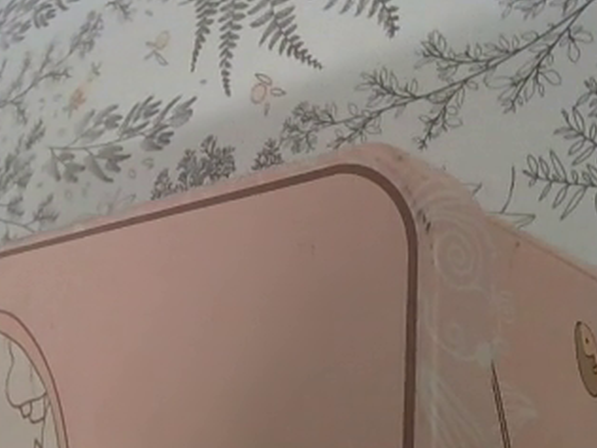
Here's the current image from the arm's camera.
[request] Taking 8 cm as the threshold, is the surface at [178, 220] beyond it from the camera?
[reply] Yep
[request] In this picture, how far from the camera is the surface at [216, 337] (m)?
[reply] 0.11 m
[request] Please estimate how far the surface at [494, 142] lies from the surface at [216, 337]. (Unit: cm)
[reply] 11 cm
